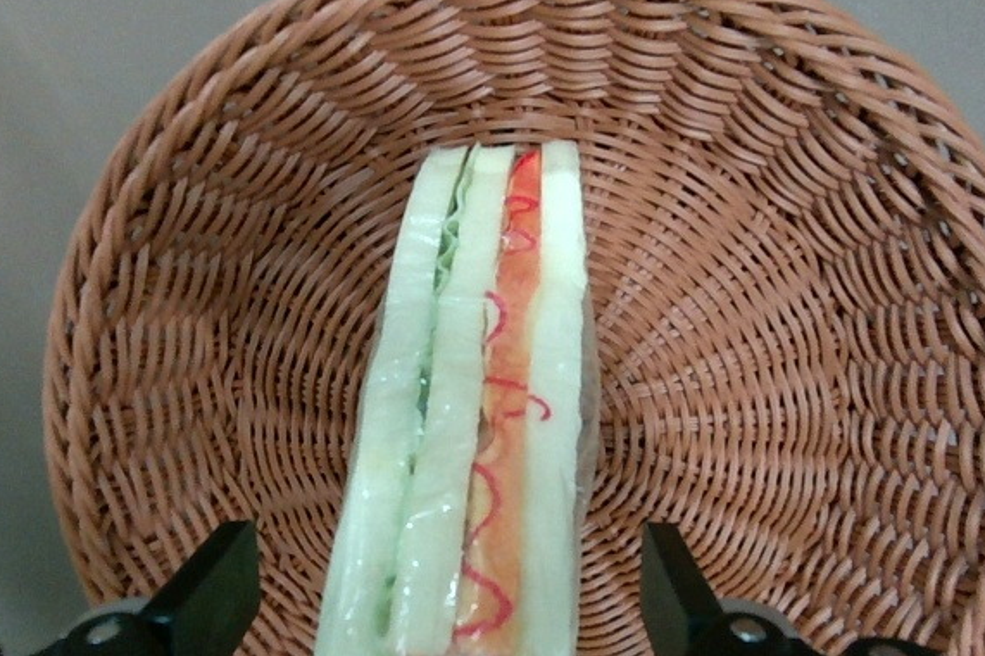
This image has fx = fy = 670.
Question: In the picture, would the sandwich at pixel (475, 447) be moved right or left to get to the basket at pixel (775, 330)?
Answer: right

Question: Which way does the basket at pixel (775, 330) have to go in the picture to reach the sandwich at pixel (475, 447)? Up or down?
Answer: down

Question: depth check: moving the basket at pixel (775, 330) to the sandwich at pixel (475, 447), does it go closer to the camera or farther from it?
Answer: closer

